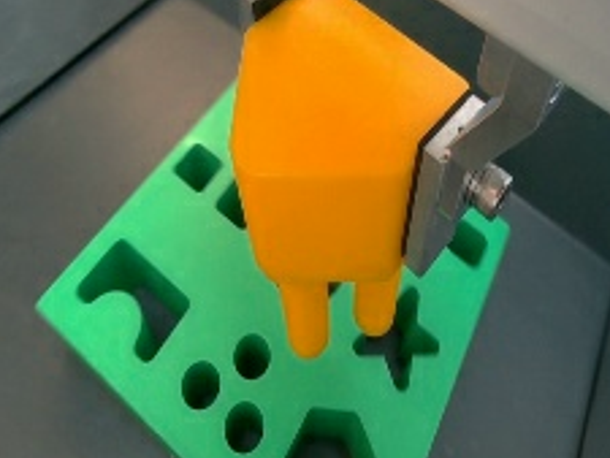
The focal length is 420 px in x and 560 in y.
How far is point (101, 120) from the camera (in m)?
0.374
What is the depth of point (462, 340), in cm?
27.7
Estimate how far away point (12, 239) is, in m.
0.319
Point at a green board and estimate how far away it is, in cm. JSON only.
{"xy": [172, 304], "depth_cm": 29.4}
